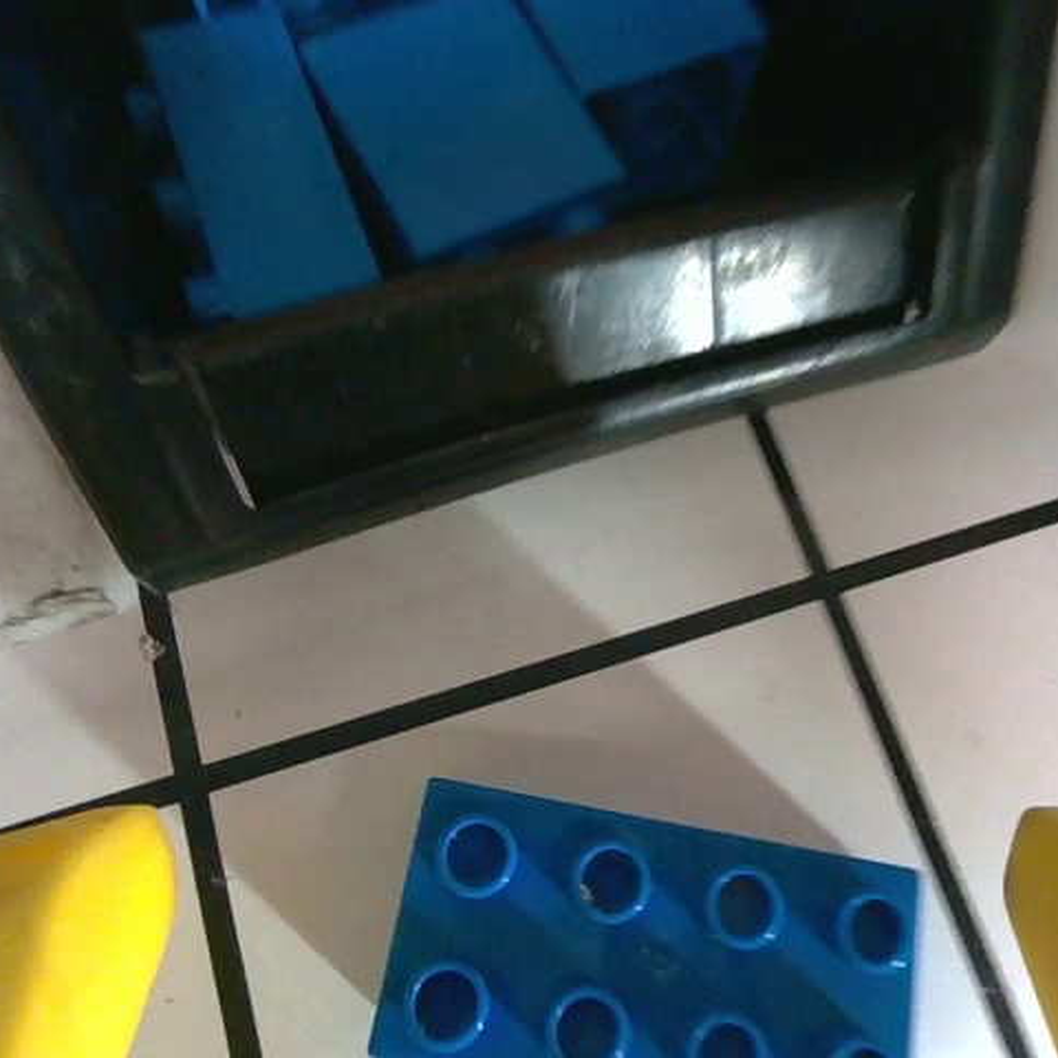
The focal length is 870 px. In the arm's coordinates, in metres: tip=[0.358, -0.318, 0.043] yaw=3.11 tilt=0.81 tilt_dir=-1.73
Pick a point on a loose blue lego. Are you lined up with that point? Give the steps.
Loose blue lego: pixel (646, 929)
Spot straight below the gripper: (575, 850)
Gap right in the picture ≈ 0.008 m
Gap up in the picture ≈ -0.009 m
Picture right, in the arm's axes = (cos(yaw), sin(yaw)) = (cos(3.11), sin(3.11)) = (-1.000, 0.032)
Picture up, in the arm's axes = (-sin(yaw), cos(yaw)) = (-0.032, -1.000)
Move = gap right * picture right + gap up * picture up = 0.008 * (-1.000, 0.032) + (-0.009) * (-0.032, -1.000) = (-0.008, 0.009) m
Goal = tip + move = (0.358, -0.318) + (-0.008, 0.009) = (0.350, -0.309) m
Length of the move = sqrt((-0.008)^2 + 0.009^2) = 0.012 m
Lined up (within 0.02 m)? 0.012 < 0.02, so yes
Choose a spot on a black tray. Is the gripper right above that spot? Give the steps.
Black tray: pixel (538, 331)
Spot straight below the gripper: (575, 850)
Gap right in the picture ≈ -0.007 m
Gap up in the picture ≈ 0.058 m
Picture right, in the arm's axes = (cos(yaw), sin(yaw)) = (cos(3.11), sin(3.11)) = (-1.000, 0.032)
Picture up, in the arm's axes = (-sin(yaw), cos(yaw)) = (-0.032, -1.000)
Move = gap right * picture right + gap up * picture up = -0.007 * (-1.000, 0.032) + 0.058 * (-0.032, -1.000) = (0.005, -0.058) m
Goal = tip + move = (0.358, -0.318) + (0.005, -0.058) = (0.363, -0.376) m
Length of the move = sqrt(0.005^2 + (-0.058)^2) = 0.058 m
Lined up (within 0.02 m)? 0.058 >= 0.02, so no
